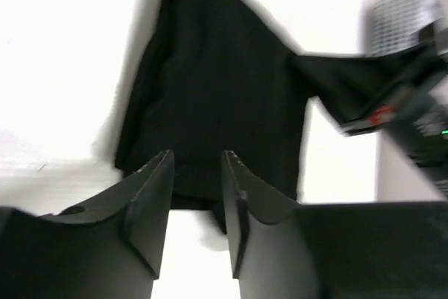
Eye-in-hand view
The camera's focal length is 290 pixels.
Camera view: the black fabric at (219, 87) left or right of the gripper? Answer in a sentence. Pretty sure it's right.
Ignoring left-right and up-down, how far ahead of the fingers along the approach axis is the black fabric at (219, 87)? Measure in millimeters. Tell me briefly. Close to 93mm.
